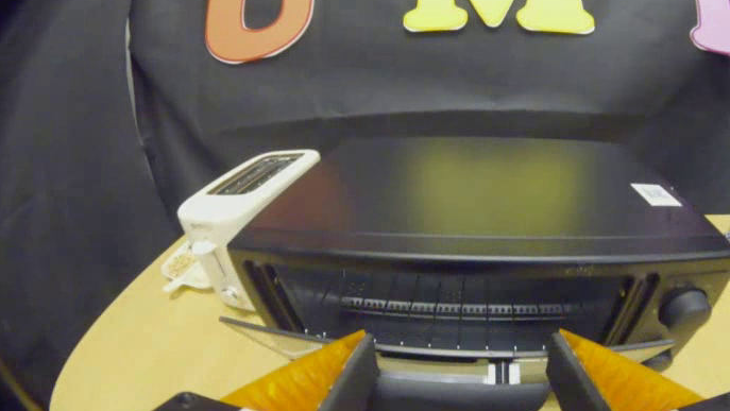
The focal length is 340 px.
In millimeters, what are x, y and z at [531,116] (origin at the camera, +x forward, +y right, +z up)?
(534, 286, 186)

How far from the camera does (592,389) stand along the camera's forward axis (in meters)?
0.076

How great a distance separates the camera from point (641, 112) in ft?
1.532

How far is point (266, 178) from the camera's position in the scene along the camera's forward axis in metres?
0.417

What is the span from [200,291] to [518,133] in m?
0.610

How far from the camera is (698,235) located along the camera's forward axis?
0.441ft

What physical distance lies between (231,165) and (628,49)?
2.814 ft

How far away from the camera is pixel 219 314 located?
16.08 inches

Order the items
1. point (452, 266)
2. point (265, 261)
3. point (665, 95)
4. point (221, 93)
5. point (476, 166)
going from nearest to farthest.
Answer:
point (452, 266), point (265, 261), point (476, 166), point (665, 95), point (221, 93)

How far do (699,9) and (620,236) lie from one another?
0.722 metres

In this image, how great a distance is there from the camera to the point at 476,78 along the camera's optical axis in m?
0.543

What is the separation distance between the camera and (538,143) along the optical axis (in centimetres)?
31.7

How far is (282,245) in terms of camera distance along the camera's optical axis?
0.202 m

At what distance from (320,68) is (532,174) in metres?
0.500

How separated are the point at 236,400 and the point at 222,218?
267mm

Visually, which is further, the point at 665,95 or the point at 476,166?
the point at 665,95

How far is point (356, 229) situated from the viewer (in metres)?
0.205

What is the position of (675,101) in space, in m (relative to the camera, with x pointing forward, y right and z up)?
(0.431, 0.583, 0.251)

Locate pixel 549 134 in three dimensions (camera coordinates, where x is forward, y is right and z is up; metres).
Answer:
(0.539, 0.325, 0.152)

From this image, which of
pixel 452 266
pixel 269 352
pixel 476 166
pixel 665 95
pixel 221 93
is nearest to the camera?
pixel 452 266

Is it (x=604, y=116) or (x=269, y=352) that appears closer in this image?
(x=269, y=352)

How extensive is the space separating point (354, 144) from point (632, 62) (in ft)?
1.784
